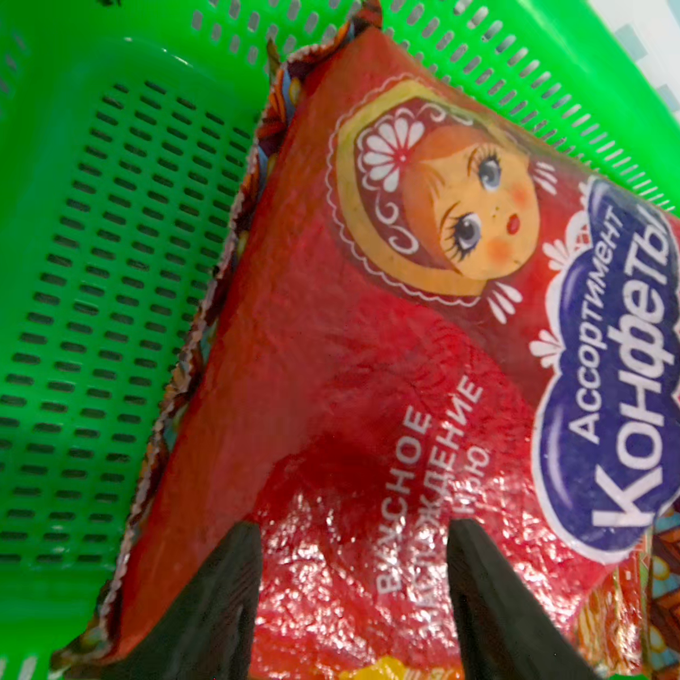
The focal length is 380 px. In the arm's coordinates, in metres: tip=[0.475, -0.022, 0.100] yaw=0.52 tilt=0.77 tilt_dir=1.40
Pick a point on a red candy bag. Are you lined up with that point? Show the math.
Red candy bag: at (480, 334)
Going straight down, the gripper lands at: (337, 537)
Offset right in the picture ≈ 0.039 m
Offset up in the picture ≈ 0.050 m
Picture right, in the arm's axes = (cos(yaw), sin(yaw)) = (cos(0.52), sin(0.52)) = (0.868, 0.497)
Picture up, in the arm's axes = (-sin(yaw), cos(yaw)) = (-0.497, 0.868)
Move = offset right × picture right + offset up × picture up = 0.039 × (0.868, 0.497) + 0.050 × (-0.497, 0.868) = (0.009, 0.063) m
New position = tip + move = (0.475, -0.022) + (0.009, 0.063) = (0.484, 0.041) m
Distance to move = √(0.009² + 0.063²) = 0.064 m
Lined up (within 0.02 m)? 0.064 ≥ 0.02, so no
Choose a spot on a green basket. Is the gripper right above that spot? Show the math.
Green basket: at (23, 143)
Going straight down, the gripper lands at: (337, 537)
Offset right in the picture ≈ -0.082 m
Offset up in the picture ≈ 0.111 m
Picture right, in the arm's axes = (cos(yaw), sin(yaw)) = (cos(0.52), sin(0.52)) = (0.868, 0.497)
Picture up, in the arm's axes = (-sin(yaw), cos(yaw)) = (-0.497, 0.868)
Move = offset right × picture right + offset up × picture up = -0.082 × (0.868, 0.497) + 0.111 × (-0.497, 0.868) = (-0.126, 0.056) m
New position = tip + move = (0.475, -0.022) + (-0.126, 0.056) = (0.349, 0.034) m
Distance to move = √((-0.126)² + 0.056²) = 0.138 m
Lined up (within 0.02 m)? 0.138 ≥ 0.02, so no
